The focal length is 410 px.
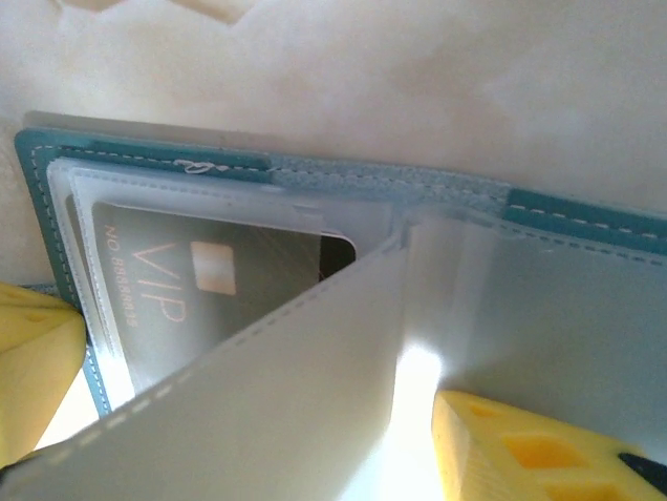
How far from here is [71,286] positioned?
10.4cm

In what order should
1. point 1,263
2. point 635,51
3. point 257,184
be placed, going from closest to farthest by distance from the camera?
point 635,51 → point 257,184 → point 1,263

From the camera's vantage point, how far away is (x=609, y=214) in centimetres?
6.9

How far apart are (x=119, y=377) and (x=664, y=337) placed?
12.7 cm

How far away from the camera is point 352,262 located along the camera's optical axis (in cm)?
8.1

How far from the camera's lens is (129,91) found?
0.080 meters

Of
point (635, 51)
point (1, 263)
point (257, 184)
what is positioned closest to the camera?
point (635, 51)

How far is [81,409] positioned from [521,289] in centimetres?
13.0

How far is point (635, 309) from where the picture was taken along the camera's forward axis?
0.239 ft

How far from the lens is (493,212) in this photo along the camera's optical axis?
0.073 m

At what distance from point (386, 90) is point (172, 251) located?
57 millimetres

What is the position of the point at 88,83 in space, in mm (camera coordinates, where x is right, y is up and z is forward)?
(-49, 33, 82)

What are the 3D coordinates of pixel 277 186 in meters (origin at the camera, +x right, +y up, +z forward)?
(-0.011, 0.012, 0.080)

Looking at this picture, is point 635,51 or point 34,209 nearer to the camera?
point 635,51

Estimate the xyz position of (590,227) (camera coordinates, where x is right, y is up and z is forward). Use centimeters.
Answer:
(4.4, 0.4, 7.0)

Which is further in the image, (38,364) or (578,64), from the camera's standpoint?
(38,364)

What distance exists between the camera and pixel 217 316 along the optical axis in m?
0.096

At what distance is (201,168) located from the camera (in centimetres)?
8.2

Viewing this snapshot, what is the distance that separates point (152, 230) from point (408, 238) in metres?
0.056

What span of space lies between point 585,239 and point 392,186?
0.035 metres

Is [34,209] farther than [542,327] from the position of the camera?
Yes

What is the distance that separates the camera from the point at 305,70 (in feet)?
0.234

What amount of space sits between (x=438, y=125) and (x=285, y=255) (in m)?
0.039
